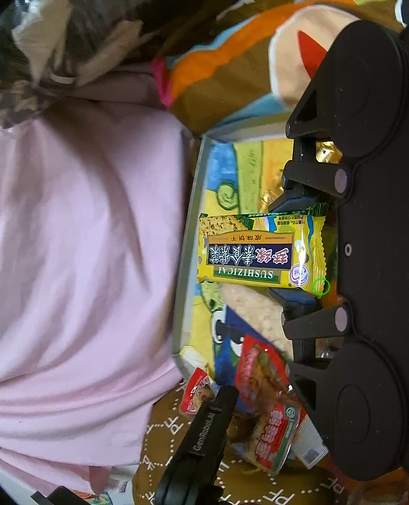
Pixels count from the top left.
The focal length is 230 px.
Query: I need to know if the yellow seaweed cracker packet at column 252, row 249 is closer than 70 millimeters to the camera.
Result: No.
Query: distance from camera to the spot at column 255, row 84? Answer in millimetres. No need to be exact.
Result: 183 millimeters.
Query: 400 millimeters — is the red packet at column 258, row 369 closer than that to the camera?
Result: Yes.
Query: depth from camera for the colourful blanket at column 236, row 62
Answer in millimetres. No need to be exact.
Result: 189 millimeters.
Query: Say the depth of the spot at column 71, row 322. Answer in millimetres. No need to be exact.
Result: 319 millimeters.
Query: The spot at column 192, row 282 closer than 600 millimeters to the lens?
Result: Yes.
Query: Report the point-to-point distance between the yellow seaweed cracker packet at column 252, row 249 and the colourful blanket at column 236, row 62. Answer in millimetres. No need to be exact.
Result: 200 millimeters.
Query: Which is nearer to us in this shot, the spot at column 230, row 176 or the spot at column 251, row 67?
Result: The spot at column 251, row 67.
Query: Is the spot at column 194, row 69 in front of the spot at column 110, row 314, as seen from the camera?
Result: Yes.
